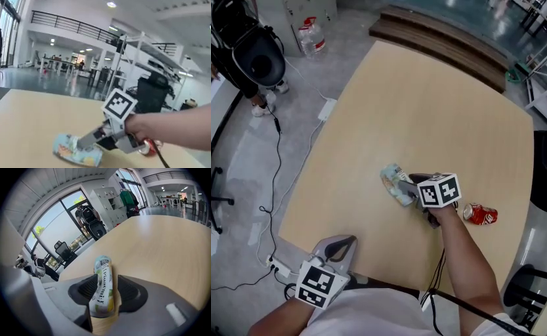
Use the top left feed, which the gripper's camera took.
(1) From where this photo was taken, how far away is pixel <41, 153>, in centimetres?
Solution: 26.2
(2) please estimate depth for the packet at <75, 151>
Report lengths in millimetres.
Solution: 288
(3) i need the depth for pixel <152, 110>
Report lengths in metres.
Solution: 1.465
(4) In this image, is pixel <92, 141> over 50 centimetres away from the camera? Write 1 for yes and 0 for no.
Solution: 0
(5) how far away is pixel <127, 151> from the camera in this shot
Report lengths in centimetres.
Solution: 28.7
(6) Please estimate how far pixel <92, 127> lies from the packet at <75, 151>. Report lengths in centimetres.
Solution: 24.2
